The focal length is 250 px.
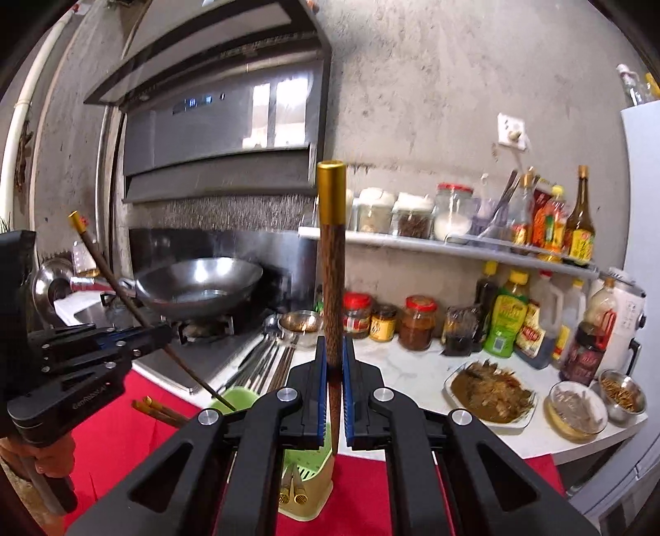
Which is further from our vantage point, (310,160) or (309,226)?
(309,226)

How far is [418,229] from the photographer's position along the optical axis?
52.9 cm

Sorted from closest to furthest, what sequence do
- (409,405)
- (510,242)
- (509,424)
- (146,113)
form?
1. (409,405)
2. (509,424)
3. (510,242)
4. (146,113)

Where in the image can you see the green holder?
(307, 473)

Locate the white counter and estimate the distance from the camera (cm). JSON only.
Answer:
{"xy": [412, 371], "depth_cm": 54.8}

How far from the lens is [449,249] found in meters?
0.493

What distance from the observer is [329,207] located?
0.218 ft

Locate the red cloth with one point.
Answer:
(123, 440)

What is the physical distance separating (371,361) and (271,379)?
0.239 metres

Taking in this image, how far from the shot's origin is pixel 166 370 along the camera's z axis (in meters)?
0.446

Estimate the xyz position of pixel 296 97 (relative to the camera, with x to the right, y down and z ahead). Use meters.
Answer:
(-0.095, -0.481, 0.534)

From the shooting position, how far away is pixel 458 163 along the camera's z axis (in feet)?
1.798

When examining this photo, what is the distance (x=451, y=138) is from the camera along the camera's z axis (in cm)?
53.1

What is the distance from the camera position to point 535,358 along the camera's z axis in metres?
0.507

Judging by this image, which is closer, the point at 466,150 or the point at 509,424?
the point at 509,424

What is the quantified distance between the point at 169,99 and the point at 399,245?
36.86 inches

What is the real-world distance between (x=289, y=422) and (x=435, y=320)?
24.20 inches

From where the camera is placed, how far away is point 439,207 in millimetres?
522

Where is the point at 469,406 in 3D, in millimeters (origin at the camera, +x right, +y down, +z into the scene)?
(255, 234, 385)

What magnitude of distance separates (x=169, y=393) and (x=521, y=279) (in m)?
0.852
